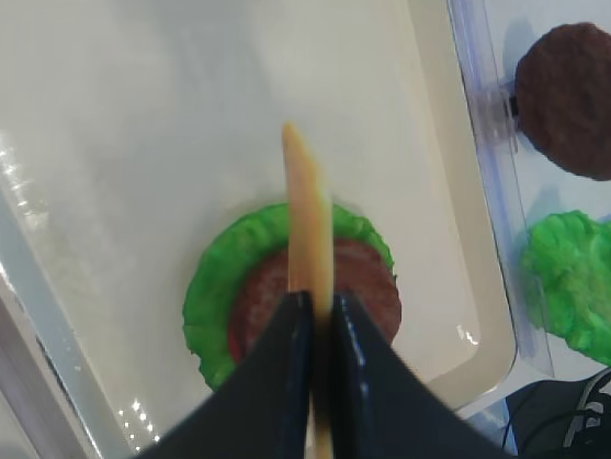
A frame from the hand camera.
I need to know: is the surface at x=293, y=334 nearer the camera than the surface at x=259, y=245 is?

Yes

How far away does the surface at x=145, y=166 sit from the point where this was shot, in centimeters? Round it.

28 cm

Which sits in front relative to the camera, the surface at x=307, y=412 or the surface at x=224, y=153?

The surface at x=307, y=412

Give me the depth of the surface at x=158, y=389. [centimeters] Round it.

31 cm

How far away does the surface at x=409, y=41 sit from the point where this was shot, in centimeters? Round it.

30 cm

